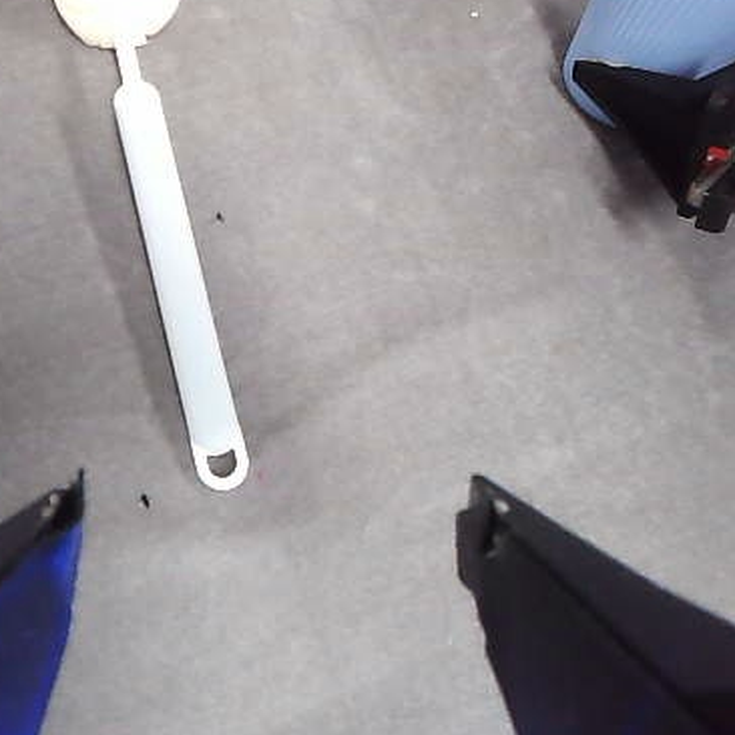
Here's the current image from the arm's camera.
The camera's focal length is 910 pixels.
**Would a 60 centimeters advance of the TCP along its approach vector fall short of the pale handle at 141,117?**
No

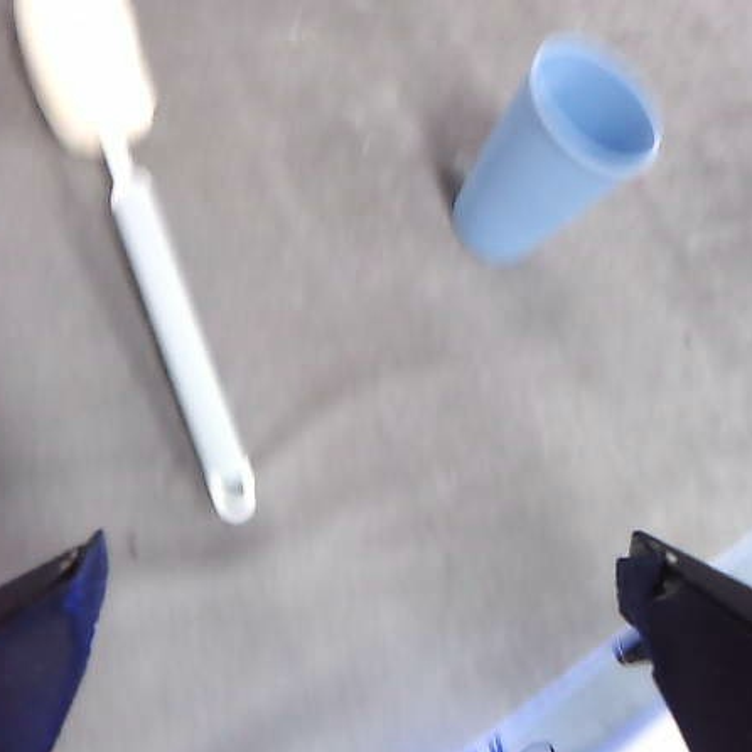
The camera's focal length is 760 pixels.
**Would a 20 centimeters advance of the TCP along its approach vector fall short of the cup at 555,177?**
Yes

